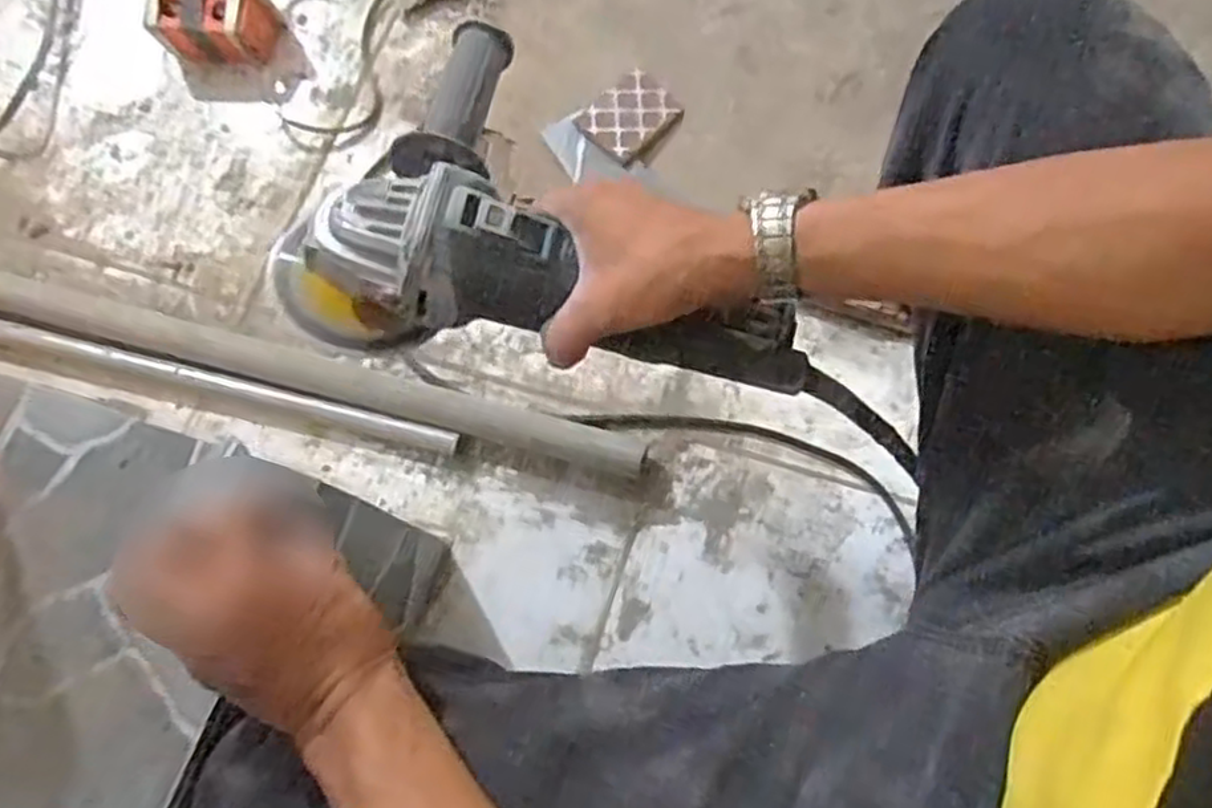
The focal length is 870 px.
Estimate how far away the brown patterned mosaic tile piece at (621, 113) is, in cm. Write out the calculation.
Edges: (598, 146), (664, 85)
True size ≈ 8.8 cm
Size in pixels = √((664 − 598)² + (146 − 85)²) = 90 px
Depth = focal length × true size ÷ size in pixels = 870 × 8.8 ÷ 90 = 85.1 cm
